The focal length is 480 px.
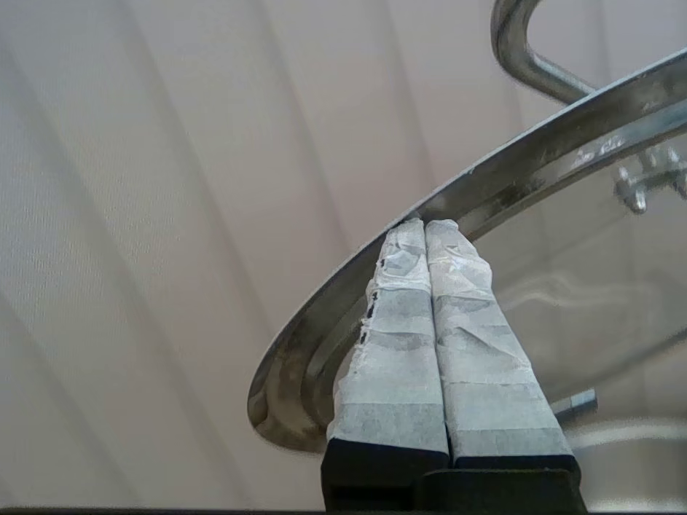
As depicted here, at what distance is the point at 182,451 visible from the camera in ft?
1.278

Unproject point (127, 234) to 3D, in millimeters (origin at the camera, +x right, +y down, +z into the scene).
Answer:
(-139, -15, 321)

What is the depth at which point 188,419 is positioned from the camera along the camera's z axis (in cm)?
38.0

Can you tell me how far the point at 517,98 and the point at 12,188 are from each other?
0.328 metres

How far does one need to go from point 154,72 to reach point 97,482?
311 mm

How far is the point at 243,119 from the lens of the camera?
306mm

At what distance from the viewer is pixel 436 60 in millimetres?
308

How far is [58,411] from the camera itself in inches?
14.07

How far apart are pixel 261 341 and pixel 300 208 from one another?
10.8cm

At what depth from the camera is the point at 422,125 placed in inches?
12.72

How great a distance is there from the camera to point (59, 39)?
27.9 centimetres

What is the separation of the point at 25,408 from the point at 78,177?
0.571 ft

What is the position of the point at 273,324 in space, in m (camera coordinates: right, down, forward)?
(-0.051, 0.051, 0.362)

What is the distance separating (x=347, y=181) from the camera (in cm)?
33.0

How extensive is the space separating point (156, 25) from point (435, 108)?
17.5 centimetres

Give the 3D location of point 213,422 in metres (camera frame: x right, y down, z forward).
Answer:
(-0.102, 0.131, 0.385)

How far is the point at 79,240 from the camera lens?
318 mm

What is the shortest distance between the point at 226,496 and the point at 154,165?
0.929 feet
